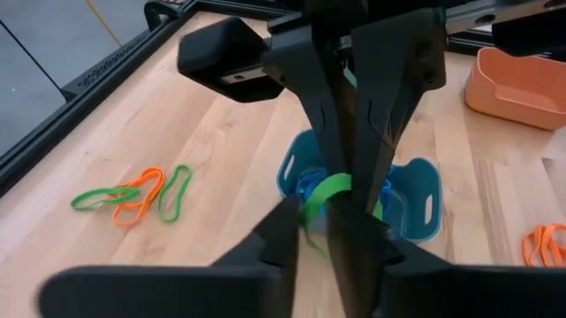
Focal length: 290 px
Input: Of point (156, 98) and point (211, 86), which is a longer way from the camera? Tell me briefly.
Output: Looks like point (156, 98).
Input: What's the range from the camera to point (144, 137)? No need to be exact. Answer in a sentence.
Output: It's 39cm away.
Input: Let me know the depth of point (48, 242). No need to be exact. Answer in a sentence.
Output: I'd estimate 29cm.
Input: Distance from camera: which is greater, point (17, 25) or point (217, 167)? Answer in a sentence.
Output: That would be point (17, 25).
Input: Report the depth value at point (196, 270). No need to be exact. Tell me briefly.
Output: 4cm or so.
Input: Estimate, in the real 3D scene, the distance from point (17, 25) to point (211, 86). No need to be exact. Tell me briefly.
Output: roughly 304cm
